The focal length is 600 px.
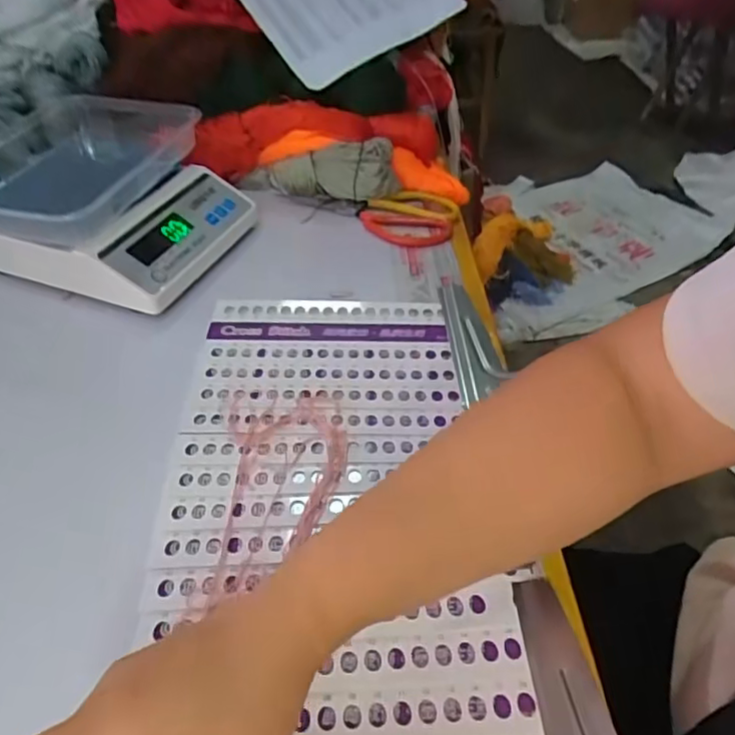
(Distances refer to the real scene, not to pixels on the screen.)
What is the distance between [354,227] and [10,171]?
14.80 inches

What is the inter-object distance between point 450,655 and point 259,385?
0.26m

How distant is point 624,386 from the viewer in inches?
11.71

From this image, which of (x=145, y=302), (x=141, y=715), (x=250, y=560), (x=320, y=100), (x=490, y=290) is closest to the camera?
(x=141, y=715)

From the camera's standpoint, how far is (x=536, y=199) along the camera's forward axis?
1.81 metres

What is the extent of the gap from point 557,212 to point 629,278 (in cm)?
33.0

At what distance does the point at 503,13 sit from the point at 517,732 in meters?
2.57

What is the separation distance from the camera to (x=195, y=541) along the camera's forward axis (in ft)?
1.29

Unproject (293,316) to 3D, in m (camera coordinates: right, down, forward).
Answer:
(-0.069, -0.047, 0.560)

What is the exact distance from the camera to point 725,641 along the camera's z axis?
372 millimetres

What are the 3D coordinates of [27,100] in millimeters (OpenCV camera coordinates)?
(-412, -323, 725)

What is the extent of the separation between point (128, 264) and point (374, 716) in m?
0.42

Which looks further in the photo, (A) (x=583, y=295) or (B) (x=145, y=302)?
(A) (x=583, y=295)

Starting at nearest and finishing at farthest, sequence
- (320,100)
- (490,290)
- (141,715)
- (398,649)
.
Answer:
(141,715) < (398,649) < (320,100) < (490,290)

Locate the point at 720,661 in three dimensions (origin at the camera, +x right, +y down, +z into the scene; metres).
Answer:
(0.215, 0.179, 0.365)

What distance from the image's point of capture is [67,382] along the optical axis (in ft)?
1.71

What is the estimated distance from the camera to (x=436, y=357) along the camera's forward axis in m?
0.52

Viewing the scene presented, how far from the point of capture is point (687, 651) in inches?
15.70

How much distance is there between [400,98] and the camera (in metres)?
0.69

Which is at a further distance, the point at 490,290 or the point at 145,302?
the point at 490,290

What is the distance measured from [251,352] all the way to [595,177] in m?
1.75

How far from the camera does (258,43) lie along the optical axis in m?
0.69
